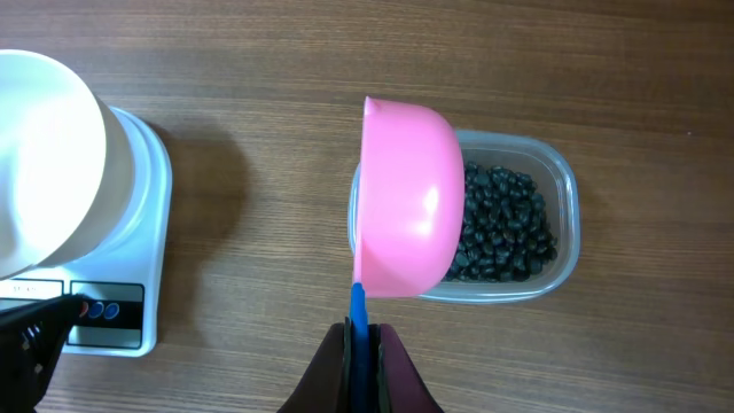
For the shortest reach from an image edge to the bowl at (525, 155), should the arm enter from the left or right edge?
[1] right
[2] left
1
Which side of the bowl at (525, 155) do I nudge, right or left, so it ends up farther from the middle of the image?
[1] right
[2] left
2
